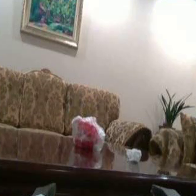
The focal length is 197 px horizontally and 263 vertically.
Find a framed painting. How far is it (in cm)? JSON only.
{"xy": [51, 7], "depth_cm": 271.5}
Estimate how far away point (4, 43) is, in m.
2.56
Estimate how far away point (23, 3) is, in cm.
261.0
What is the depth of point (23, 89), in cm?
239.1
